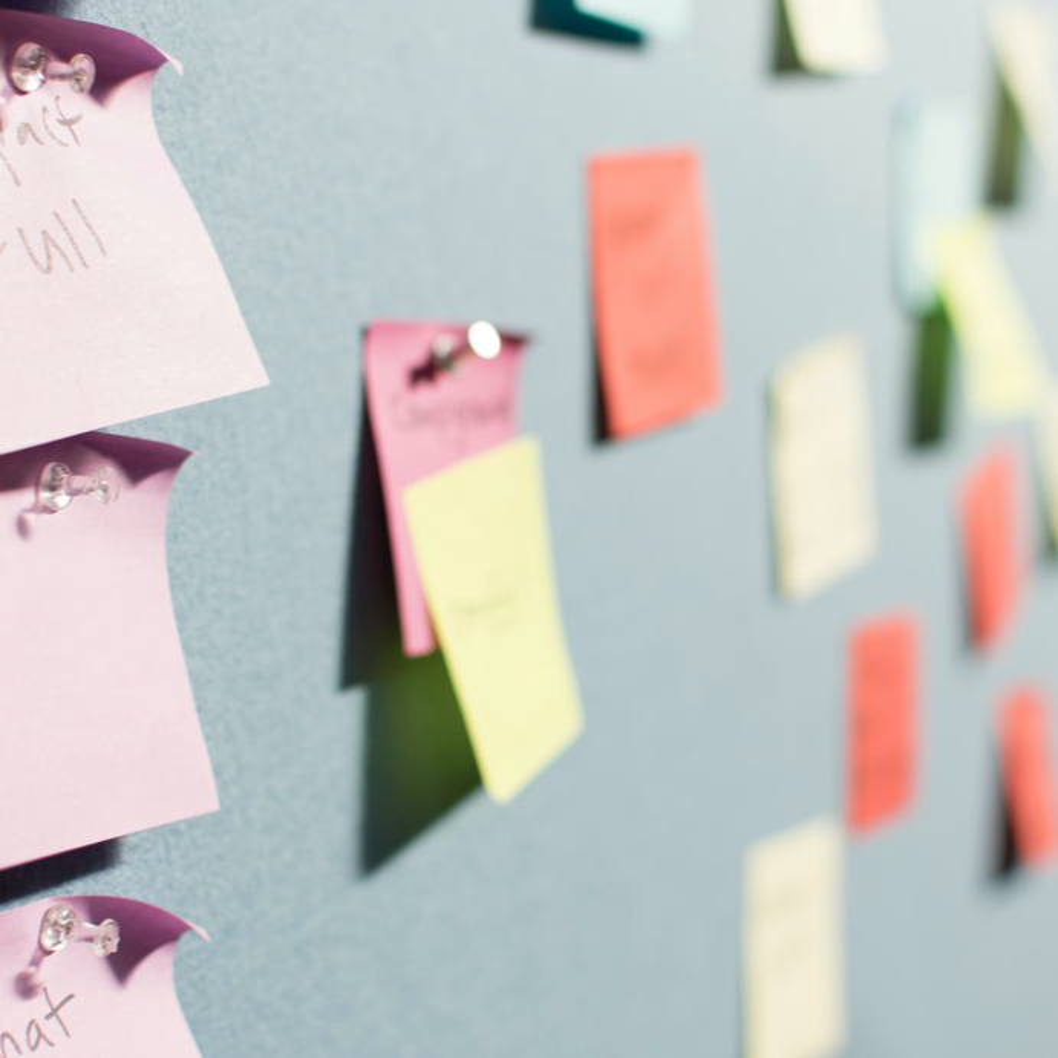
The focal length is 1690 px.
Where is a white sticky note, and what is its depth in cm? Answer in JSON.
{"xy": [822, 469], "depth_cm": 51.3}
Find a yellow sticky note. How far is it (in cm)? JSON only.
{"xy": [496, 610], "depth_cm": 39.6}
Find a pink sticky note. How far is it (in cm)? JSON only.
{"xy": [429, 432], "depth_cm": 38.0}
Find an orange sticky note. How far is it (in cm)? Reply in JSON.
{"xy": [653, 291], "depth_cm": 43.6}
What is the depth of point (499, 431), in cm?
40.1
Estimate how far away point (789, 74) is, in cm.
47.4
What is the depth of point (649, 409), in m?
0.44
